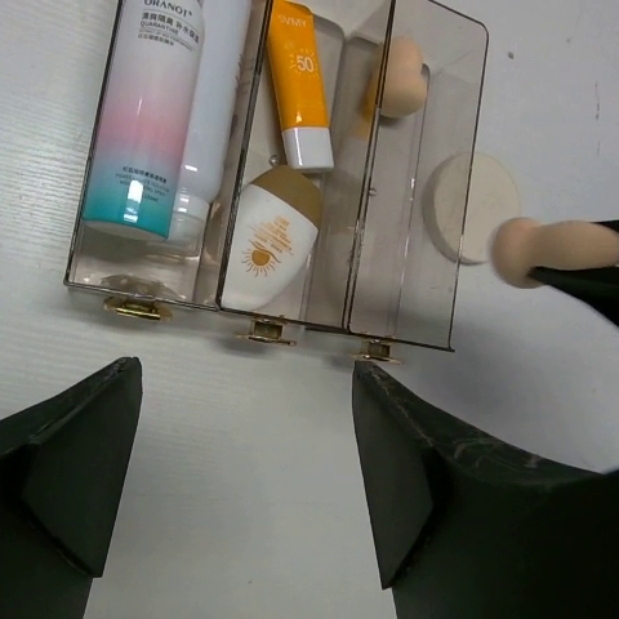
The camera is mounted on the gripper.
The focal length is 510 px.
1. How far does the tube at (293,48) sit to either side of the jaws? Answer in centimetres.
right 2.4 cm
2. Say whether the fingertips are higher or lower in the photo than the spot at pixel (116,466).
higher
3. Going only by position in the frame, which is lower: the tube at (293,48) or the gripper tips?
the gripper tips
